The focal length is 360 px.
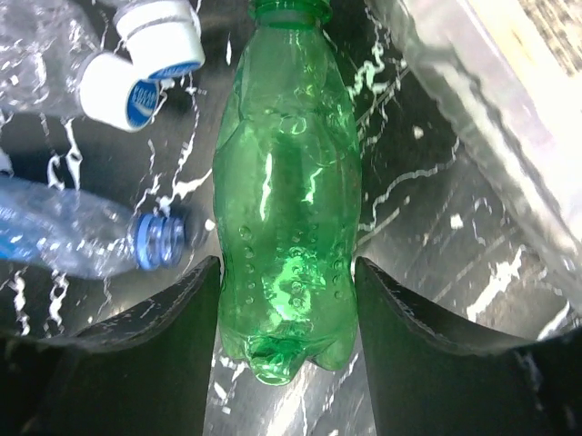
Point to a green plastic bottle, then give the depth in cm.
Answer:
(286, 209), 12.9 cm

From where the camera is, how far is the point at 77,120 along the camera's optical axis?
0.700 feet

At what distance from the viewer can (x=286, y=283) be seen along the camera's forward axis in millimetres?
138

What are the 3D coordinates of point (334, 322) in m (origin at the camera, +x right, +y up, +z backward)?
(0.016, -0.041, -0.145)

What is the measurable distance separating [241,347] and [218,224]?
2.06 inches

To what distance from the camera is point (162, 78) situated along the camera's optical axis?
160 millimetres

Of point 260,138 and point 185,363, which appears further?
point 260,138

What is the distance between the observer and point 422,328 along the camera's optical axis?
0.252 feet

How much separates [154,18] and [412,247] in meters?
0.158

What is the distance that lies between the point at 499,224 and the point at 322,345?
105 mm

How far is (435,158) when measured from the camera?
0.172m

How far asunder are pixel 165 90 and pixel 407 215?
0.146 metres

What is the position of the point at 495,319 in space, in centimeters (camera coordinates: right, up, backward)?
(10.7, -5.2, -18.8)

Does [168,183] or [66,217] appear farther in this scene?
[168,183]

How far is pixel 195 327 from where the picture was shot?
101 millimetres

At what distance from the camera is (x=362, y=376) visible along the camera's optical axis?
22.0 cm

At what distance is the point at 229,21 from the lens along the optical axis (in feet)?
0.574

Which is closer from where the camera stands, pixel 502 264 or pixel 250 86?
pixel 250 86
